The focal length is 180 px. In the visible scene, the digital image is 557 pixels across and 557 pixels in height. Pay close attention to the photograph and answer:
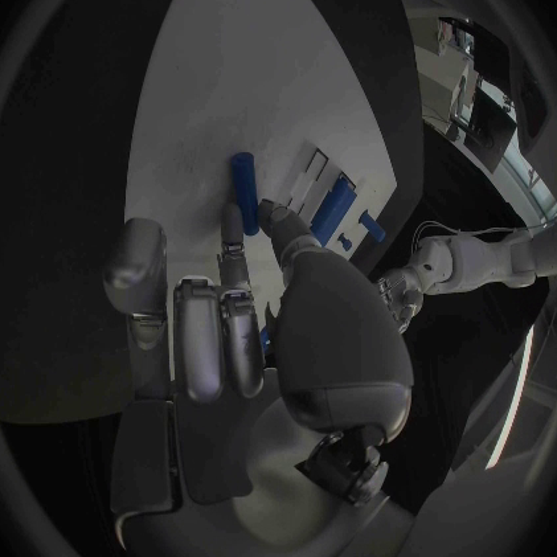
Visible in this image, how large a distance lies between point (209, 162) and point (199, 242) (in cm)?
5.2

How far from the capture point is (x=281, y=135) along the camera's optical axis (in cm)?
11.1

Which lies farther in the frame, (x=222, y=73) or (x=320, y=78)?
(x=320, y=78)

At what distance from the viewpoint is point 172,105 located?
6.2 cm

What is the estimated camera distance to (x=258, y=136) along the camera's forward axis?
103mm

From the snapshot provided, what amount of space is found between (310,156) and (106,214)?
15.5 centimetres

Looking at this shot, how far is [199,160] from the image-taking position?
91mm

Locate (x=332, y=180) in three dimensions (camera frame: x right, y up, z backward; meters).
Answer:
(0.051, 0.072, -0.151)

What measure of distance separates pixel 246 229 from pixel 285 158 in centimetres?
5.5

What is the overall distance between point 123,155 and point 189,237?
0.07 metres

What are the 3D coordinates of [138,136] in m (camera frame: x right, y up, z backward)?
(-0.071, 0.058, -0.061)

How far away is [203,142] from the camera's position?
8.5cm

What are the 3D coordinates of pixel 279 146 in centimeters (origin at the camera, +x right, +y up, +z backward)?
(0.2, 7.8, -11.7)

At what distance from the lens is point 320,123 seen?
12.2 cm

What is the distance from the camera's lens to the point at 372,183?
0.756 ft

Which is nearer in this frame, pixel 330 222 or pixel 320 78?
pixel 320 78

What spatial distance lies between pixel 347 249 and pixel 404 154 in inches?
7.52

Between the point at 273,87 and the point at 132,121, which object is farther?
the point at 273,87

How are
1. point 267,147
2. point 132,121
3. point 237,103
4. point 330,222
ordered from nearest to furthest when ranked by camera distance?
point 132,121
point 237,103
point 267,147
point 330,222

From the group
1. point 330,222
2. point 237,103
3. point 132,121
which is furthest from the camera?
point 330,222

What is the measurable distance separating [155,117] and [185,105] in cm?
1.7

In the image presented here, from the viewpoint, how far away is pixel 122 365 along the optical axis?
15.5 centimetres

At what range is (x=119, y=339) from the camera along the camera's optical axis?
0.431ft
